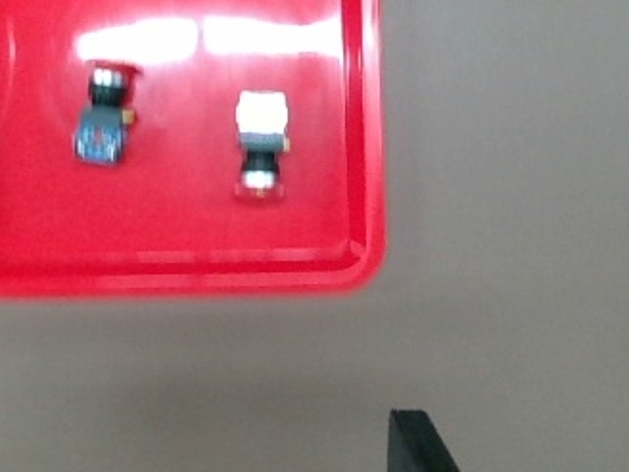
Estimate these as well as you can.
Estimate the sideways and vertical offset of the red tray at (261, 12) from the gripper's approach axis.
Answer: right: 1.7 inches and up: 5.0 inches
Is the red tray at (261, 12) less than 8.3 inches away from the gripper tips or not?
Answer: no
